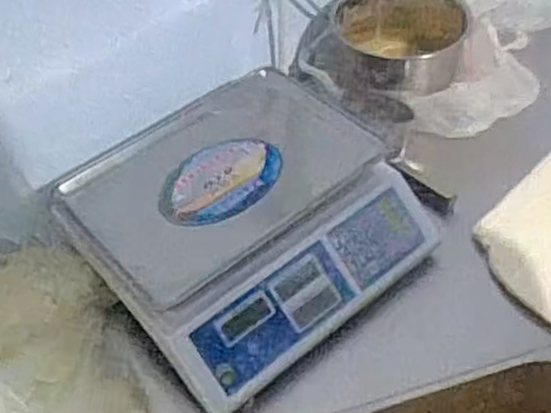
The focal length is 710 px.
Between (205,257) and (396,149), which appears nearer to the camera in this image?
(205,257)

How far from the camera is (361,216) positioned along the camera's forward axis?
79.8 centimetres

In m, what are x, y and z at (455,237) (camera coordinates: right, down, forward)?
(0.230, 0.039, 0.896)

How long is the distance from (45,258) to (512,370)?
526mm

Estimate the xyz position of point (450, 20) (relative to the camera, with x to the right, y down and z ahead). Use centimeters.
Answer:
(27.9, -29.7, 111.2)

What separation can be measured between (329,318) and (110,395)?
0.239 meters

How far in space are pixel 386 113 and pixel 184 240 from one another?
0.376 metres

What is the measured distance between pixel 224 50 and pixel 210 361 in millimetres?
531

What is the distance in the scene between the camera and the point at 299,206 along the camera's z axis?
2.571 ft

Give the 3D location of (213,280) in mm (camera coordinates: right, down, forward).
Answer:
(-64, 77, 734)

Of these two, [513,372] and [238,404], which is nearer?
[513,372]

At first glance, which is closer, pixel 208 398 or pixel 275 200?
pixel 208 398

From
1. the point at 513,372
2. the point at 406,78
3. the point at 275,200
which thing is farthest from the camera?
the point at 406,78

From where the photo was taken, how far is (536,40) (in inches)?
44.91

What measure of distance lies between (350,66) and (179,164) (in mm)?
307

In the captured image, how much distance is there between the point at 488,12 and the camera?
118.8 centimetres

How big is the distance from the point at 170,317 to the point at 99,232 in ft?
0.427

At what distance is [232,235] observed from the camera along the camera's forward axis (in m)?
0.759

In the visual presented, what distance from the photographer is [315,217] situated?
784 mm

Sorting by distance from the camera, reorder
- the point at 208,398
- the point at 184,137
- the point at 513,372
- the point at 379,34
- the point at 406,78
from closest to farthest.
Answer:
1. the point at 513,372
2. the point at 208,398
3. the point at 184,137
4. the point at 406,78
5. the point at 379,34

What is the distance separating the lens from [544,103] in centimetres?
99.4

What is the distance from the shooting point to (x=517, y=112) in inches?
38.00

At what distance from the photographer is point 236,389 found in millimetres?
715
